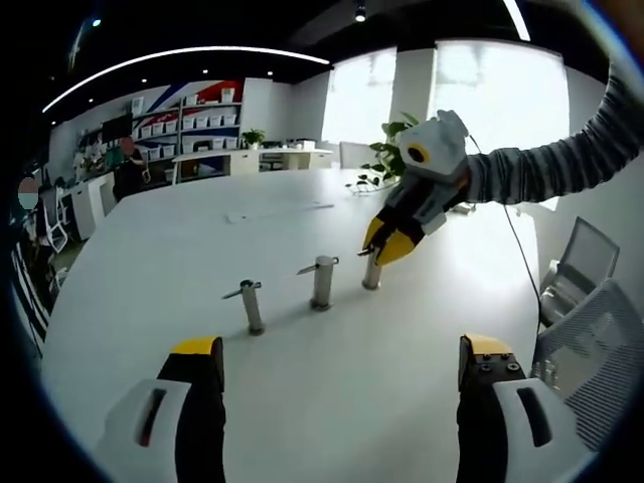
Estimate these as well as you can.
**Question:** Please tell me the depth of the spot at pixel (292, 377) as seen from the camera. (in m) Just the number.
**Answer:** 0.161

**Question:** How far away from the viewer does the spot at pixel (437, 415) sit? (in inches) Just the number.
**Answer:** 5.1

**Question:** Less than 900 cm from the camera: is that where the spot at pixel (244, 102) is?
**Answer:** yes

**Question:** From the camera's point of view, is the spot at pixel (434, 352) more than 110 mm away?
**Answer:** yes

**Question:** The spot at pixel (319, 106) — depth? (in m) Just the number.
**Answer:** 3.902

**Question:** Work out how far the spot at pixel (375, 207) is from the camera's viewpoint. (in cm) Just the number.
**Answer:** 63.6

